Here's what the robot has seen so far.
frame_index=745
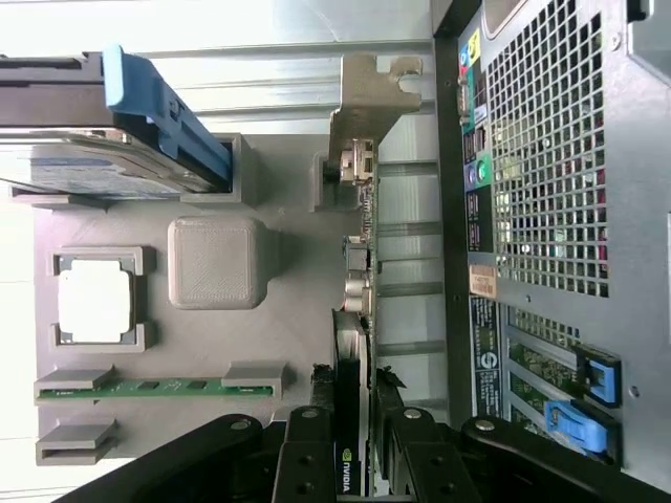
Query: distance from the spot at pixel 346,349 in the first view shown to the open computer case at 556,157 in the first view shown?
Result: 0.110 metres
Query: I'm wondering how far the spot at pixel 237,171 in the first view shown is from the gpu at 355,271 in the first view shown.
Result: 0.109 metres
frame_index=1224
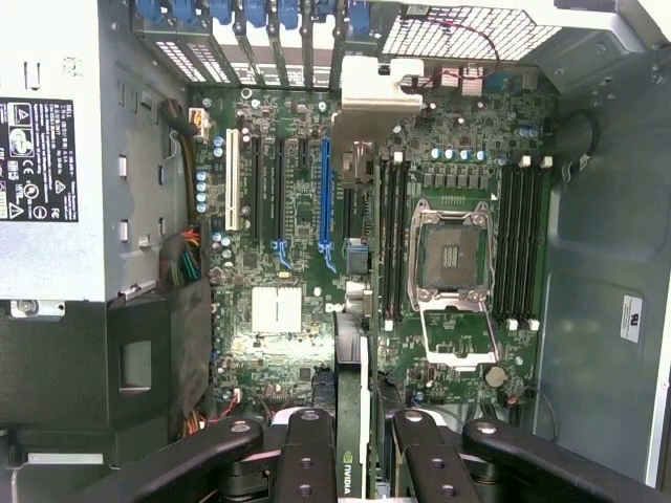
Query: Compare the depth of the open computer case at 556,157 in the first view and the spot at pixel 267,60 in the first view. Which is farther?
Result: The spot at pixel 267,60 in the first view
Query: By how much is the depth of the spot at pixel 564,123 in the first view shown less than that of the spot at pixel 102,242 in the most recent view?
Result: 0.071 metres
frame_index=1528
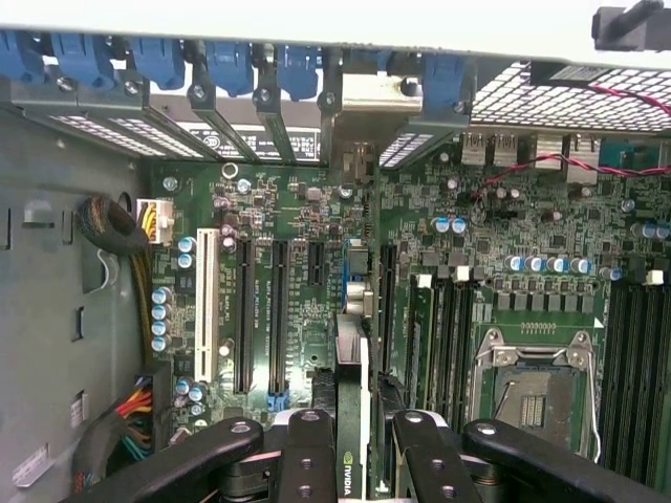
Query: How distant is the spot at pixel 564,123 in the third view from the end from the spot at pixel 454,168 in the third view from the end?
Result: 0.102 metres
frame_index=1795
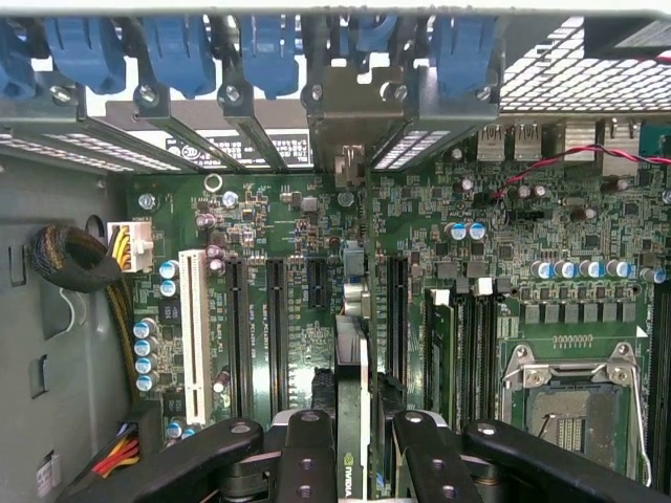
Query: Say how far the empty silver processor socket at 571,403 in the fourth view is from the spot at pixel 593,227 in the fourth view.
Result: 0.095 metres
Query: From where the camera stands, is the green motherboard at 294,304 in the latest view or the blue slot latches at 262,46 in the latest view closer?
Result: The blue slot latches
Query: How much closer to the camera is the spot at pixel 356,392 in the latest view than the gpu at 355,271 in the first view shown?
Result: 0.027 metres
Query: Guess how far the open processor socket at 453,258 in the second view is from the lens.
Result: 0.380 metres
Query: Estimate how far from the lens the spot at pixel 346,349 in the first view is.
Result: 0.143 metres
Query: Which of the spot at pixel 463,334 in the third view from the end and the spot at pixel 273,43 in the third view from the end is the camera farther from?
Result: The spot at pixel 463,334 in the third view from the end
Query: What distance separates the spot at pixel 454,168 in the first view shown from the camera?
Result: 0.255 metres
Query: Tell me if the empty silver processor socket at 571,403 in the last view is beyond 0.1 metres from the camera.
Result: Yep
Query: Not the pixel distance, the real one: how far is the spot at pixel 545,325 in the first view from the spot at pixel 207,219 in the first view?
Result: 0.147 metres
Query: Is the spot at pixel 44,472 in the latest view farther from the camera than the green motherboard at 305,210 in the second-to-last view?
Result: Nope
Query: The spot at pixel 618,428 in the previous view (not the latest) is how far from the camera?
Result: 0.255 metres
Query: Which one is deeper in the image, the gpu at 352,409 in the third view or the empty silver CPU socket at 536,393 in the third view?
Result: The empty silver CPU socket
